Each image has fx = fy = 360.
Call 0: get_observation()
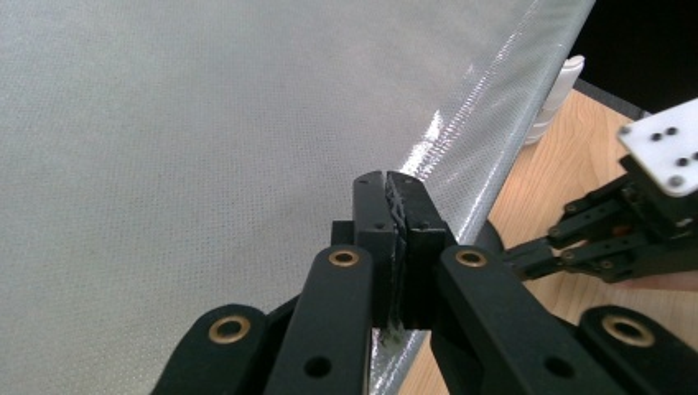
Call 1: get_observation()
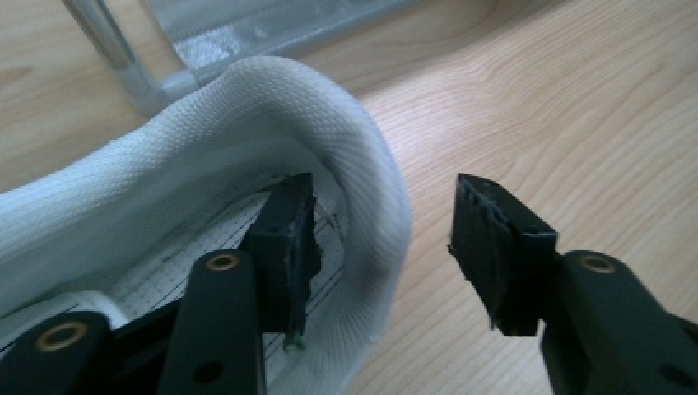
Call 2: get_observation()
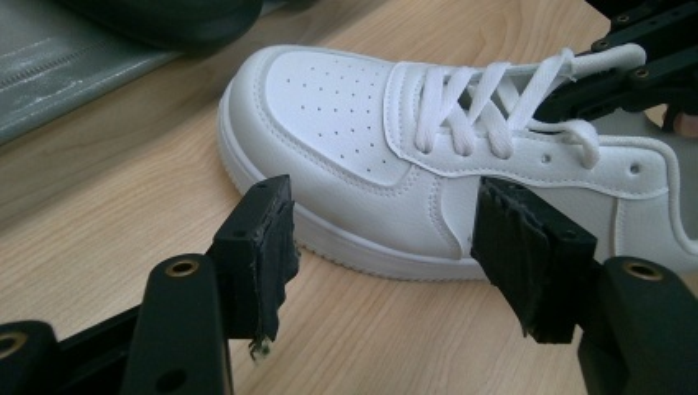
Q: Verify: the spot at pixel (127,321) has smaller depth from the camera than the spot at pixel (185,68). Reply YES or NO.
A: YES
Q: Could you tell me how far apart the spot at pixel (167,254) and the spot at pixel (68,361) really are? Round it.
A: 11 cm
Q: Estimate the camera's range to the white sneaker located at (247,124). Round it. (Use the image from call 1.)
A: 12 cm
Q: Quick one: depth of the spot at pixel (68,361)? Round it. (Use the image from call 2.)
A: 6 cm
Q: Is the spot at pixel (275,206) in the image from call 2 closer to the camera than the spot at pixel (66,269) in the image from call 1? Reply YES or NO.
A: YES
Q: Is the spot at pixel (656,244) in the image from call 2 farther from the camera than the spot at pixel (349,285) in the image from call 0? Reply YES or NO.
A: YES
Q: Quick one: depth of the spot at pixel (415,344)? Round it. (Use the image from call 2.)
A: 18 cm
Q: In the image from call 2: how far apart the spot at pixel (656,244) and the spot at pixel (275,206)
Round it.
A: 18 cm
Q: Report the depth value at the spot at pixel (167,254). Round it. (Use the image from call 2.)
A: 16 cm
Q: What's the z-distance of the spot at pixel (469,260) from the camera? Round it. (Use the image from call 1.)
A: 10 cm
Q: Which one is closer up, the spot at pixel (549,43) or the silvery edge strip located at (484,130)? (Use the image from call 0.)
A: the silvery edge strip located at (484,130)
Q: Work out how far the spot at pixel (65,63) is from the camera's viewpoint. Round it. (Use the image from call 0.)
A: 13 cm
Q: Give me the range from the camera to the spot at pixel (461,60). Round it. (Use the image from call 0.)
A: 16 cm
